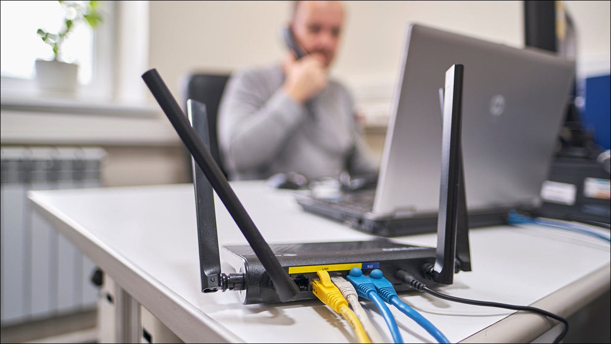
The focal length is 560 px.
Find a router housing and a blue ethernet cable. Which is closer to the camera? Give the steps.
Router housing: at (325, 261), depth ≈ 44.2 cm
Blue ethernet cable: at (402, 305), depth ≈ 39.7 cm
Compare the depths: 39.7 < 44.2
Answer: blue ethernet cable
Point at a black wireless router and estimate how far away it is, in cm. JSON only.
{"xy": [311, 258], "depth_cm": 44.3}
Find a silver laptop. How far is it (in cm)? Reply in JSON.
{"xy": [488, 134], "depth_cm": 68.6}
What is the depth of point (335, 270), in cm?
44.2
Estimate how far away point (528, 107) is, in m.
0.722
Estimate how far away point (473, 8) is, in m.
0.831
